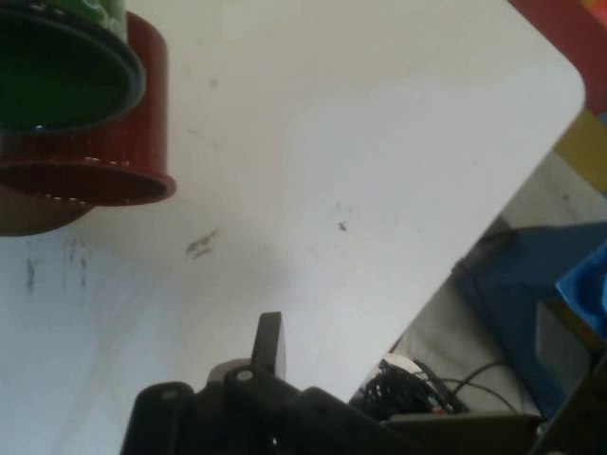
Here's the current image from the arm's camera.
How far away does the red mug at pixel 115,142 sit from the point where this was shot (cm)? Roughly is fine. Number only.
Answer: 28
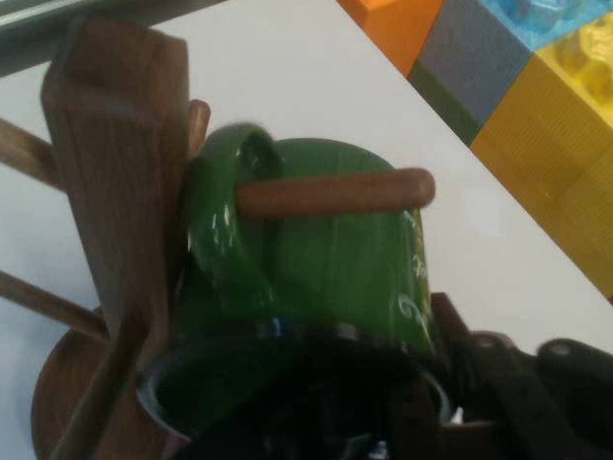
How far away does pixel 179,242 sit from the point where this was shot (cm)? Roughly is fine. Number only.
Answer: 16
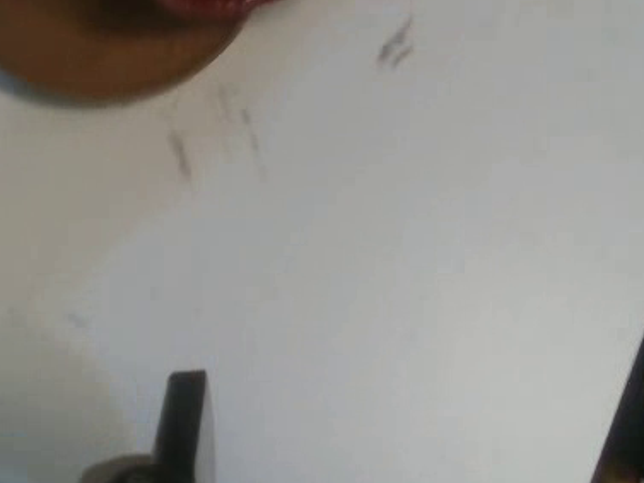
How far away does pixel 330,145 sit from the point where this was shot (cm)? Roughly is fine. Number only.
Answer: 48
